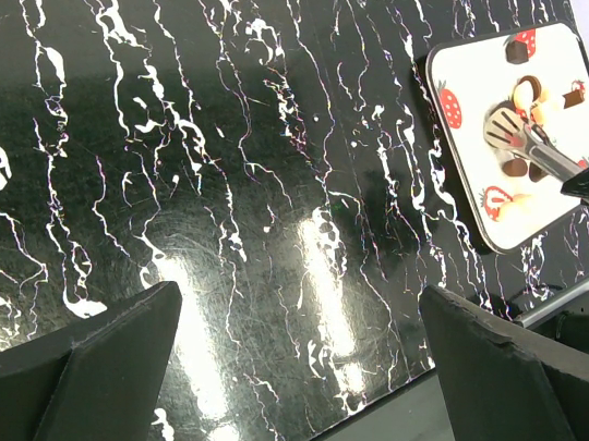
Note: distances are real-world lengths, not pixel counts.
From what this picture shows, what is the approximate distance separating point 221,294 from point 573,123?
1.940 feet

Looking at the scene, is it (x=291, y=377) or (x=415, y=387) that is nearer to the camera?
(x=291, y=377)

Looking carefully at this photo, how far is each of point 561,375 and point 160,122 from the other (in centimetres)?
34.8

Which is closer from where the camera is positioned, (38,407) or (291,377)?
(38,407)

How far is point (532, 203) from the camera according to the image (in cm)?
56.1

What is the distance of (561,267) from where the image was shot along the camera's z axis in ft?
1.917

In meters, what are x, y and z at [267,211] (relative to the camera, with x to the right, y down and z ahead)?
(-0.024, -0.008, 0.393)

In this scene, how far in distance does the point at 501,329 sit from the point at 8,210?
326mm

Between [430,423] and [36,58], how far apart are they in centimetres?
49.3

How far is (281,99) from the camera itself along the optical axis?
416mm

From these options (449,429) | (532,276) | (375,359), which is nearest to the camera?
(375,359)

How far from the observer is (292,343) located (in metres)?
0.386

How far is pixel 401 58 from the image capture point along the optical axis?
49.6 cm

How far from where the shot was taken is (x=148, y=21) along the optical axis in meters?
0.367

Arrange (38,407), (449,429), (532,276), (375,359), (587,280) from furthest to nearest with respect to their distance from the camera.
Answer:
1. (587,280)
2. (532,276)
3. (449,429)
4. (375,359)
5. (38,407)

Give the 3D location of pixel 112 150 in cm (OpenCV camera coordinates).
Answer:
(-14.3, -5.5, 34.0)

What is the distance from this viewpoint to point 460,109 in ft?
1.719

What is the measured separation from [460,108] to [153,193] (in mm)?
383

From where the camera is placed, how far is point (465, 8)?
0.561 m

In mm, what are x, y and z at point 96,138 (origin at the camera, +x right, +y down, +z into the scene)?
(-154, -64, 336)

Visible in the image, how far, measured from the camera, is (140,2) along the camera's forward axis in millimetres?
366

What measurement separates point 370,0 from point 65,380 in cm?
51.0

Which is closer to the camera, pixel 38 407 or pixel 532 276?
pixel 38 407
